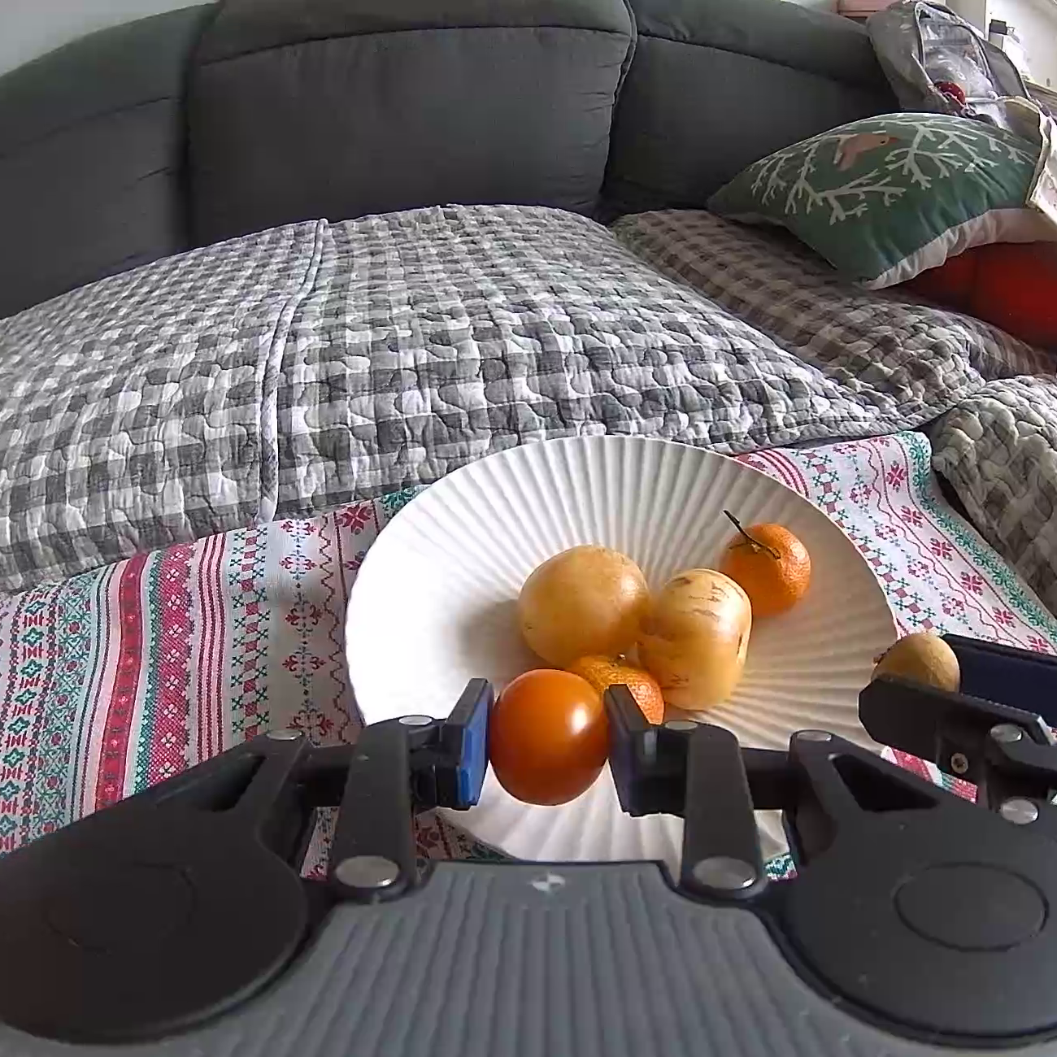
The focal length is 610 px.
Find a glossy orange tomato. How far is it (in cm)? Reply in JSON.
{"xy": [549, 736], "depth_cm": 12.7}
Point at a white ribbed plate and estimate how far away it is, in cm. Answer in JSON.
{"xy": [432, 603], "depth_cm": 23.8}
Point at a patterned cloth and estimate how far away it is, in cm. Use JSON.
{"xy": [57, 698], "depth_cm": 21.5}
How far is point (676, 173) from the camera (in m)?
0.699
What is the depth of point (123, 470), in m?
0.270
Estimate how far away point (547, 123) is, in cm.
62.7
